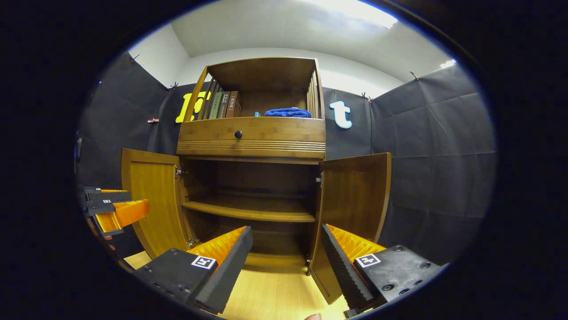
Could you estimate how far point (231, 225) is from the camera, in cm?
~81.1 centimetres

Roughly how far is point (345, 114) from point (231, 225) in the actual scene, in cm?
~138.1 centimetres

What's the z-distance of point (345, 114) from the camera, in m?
~1.169 metres

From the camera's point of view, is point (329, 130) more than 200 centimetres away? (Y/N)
N

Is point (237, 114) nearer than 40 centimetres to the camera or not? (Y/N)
N

